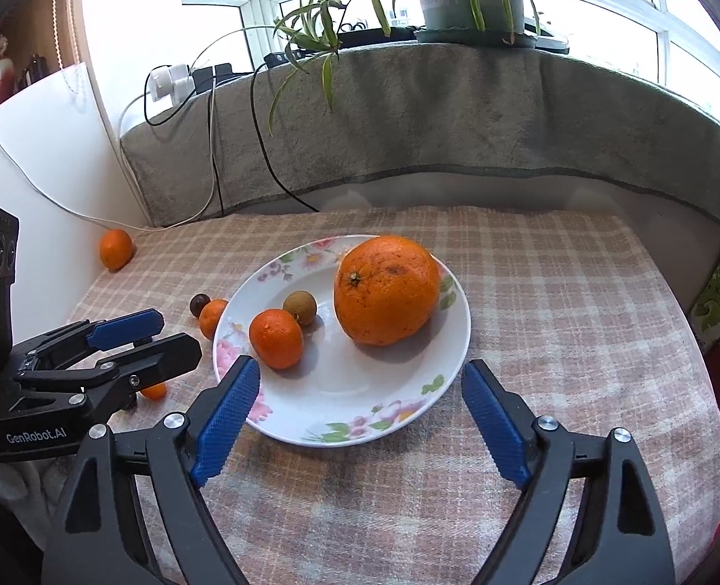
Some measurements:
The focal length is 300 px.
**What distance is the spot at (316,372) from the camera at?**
Depth: 197 millimeters.

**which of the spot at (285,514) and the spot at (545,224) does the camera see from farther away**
The spot at (545,224) is more distant.

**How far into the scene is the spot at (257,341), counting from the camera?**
184 millimeters or so.

